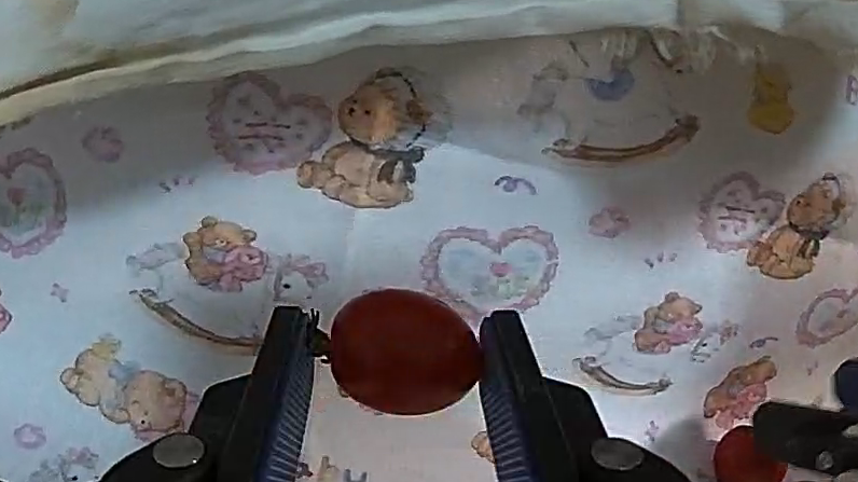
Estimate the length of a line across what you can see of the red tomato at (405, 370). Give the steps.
True span ~ 2.3 cm
Opposite edges: (405, 290), (405, 414)
Span in pixels = 414 - 290 = 124 px
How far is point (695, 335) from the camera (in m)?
0.188
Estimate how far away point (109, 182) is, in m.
0.157
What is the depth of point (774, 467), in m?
0.175
